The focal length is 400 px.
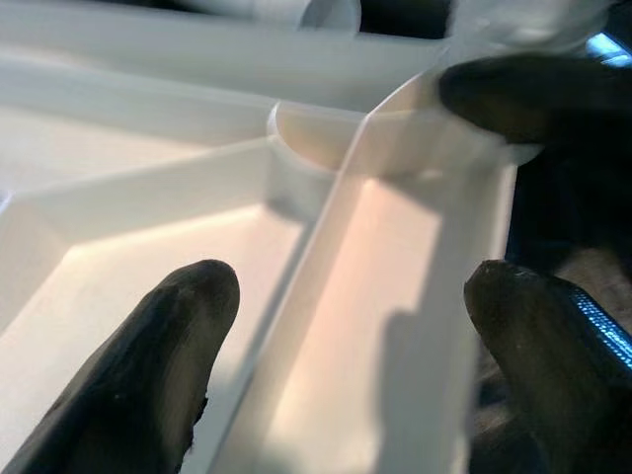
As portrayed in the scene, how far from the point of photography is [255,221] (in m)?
0.168

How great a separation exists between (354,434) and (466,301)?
0.163 ft

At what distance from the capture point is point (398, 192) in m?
0.162

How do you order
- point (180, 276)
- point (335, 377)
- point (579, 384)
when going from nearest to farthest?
1. point (579, 384)
2. point (180, 276)
3. point (335, 377)

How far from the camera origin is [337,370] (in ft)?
0.402

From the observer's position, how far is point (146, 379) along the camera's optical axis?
0.061 meters

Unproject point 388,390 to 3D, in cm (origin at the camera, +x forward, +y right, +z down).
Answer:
(11.7, 2.0, 4.6)

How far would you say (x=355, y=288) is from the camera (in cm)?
14.0

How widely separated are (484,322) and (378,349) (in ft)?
0.131

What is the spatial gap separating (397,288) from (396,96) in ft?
0.232

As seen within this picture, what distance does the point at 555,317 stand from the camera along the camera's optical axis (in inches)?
2.73

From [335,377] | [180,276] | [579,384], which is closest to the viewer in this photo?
[579,384]

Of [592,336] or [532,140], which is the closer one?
[592,336]

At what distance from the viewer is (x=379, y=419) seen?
0.372ft

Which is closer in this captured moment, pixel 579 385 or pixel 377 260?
pixel 579 385

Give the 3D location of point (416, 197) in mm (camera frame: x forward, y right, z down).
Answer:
(161, 38, -16)

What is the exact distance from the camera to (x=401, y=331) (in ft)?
0.419

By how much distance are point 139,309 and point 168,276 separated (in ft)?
0.045

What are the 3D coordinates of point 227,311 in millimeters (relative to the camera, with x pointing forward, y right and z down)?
(95, -23, 18)

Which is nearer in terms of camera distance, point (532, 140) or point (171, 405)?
point (171, 405)

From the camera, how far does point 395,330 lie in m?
0.128

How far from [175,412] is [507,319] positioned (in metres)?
0.068
